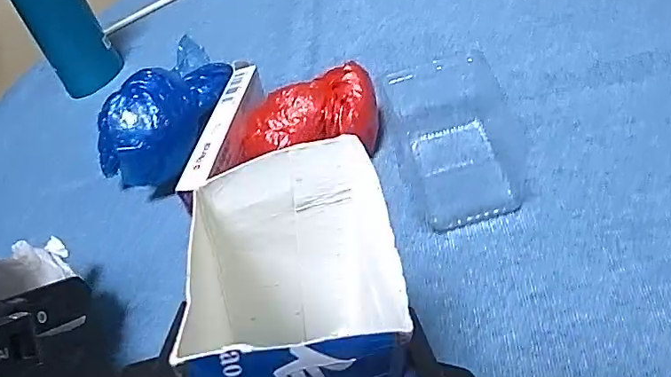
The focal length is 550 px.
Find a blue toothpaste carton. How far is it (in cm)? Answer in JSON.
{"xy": [288, 354], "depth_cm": 8.4}
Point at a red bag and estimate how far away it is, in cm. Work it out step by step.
Location: (327, 106)
Edge pixels: (253, 112), (377, 106)
Size in pixels = √((377 − 253)² + (112 − 106)²) = 124 px
Actual size ≈ 6.4 cm
Depth = focal length × actual size ÷ size in pixels = 550 × 6.4 ÷ 124 = 28.4 cm
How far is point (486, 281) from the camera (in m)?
0.21
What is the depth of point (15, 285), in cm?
22.6
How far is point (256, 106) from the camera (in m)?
0.30
